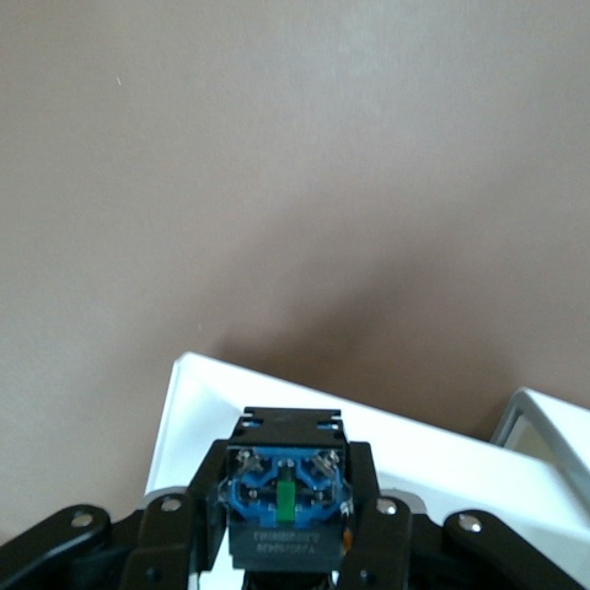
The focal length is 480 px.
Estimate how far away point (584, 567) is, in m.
0.219
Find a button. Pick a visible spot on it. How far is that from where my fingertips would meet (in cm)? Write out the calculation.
Where the fingertips would meet: pixel (293, 470), depth ~ 16.4 cm
Button: pixel (284, 493), depth ~ 13.5 cm
Ahead = object depth - fingertip depth = 13.5 - 16.4 = -2.9 cm
Right of the fingertips ~ -0.1 cm
Down from the fingertips ~ -0.4 cm
Total distance = sqrt(ahead**2 + right**2 + down**2) = sqrt((-2.9)**2 + (-0.1)**2 + (-0.4)**2) = 2.9 cm
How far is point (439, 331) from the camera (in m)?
0.332
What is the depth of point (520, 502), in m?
0.223
